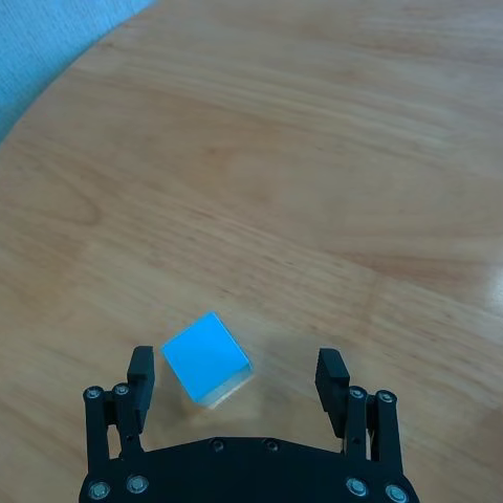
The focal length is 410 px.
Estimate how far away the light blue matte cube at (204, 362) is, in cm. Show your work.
True span ≈ 3.0 cm
Edge pixels: (180, 380), (235, 341)
Span in the image = √((235 - 180)² + (380 - 341)²) = 67 px
Distance from the camera = focal length × true span / span in the image = 410 × 3.0 / 67 = 18.4 cm
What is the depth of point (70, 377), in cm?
22.5
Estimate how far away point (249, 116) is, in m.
0.278
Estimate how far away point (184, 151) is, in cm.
27.6
